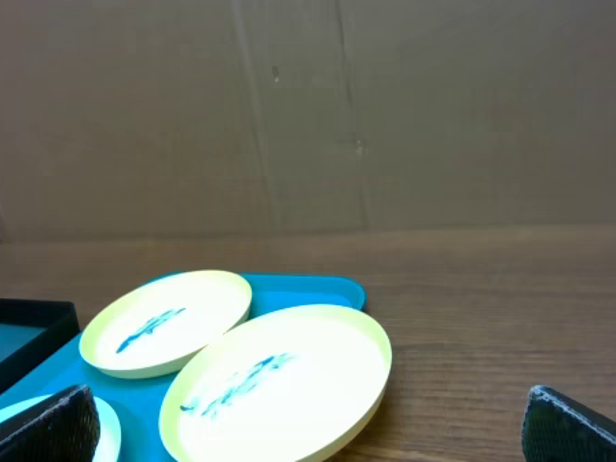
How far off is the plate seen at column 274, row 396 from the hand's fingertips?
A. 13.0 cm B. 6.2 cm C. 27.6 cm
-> C.
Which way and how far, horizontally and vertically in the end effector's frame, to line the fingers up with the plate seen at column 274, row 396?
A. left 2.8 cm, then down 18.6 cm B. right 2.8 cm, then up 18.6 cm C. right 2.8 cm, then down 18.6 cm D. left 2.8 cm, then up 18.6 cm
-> A.
